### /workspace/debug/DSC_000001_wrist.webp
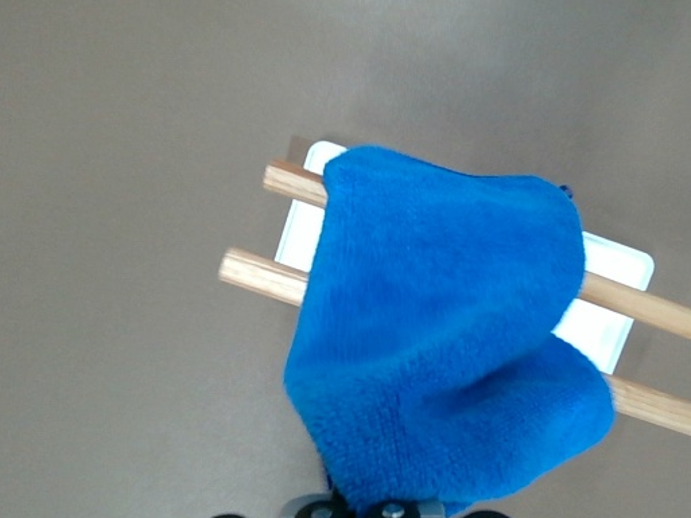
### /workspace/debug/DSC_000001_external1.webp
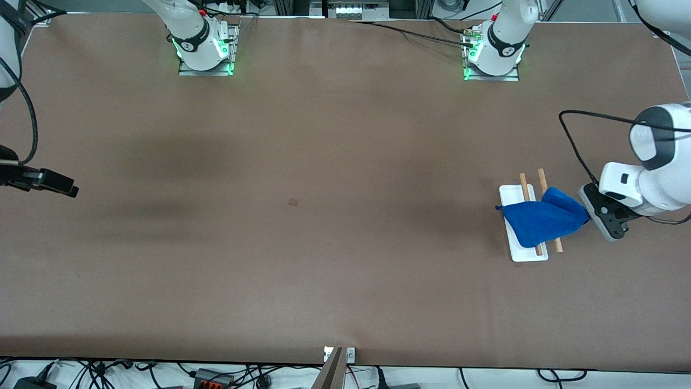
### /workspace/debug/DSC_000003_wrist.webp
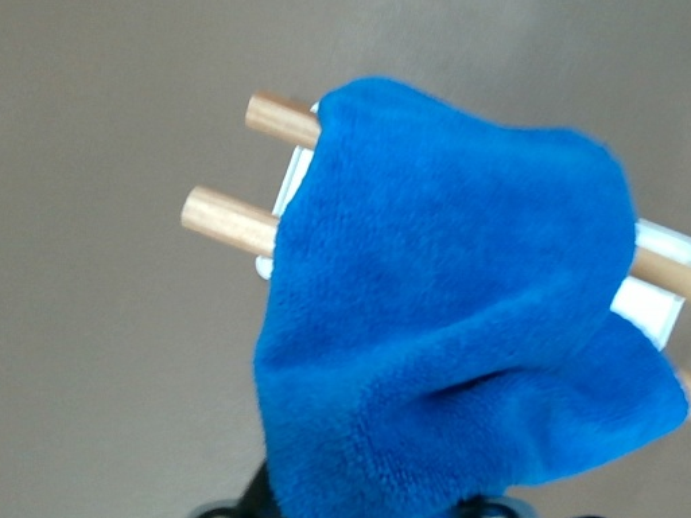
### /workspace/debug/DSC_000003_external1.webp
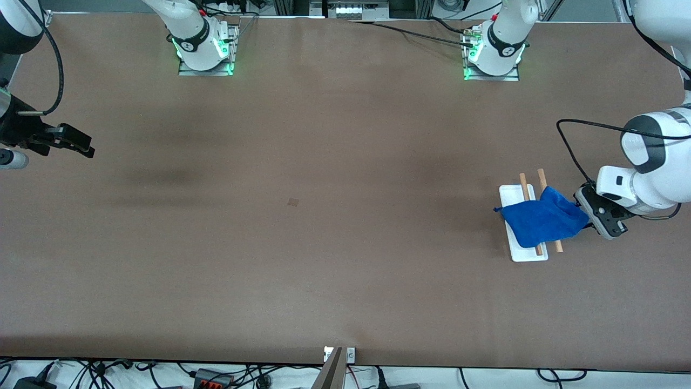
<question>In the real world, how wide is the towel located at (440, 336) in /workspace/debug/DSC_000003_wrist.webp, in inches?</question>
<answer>Around 4.4 inches, I'd say.</answer>
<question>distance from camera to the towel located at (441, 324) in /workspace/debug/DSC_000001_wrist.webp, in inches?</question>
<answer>It's roughly 6.7 inches from the lens.</answer>
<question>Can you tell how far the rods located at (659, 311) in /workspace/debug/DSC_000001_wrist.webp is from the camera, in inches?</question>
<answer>About 9.9 inches.</answer>
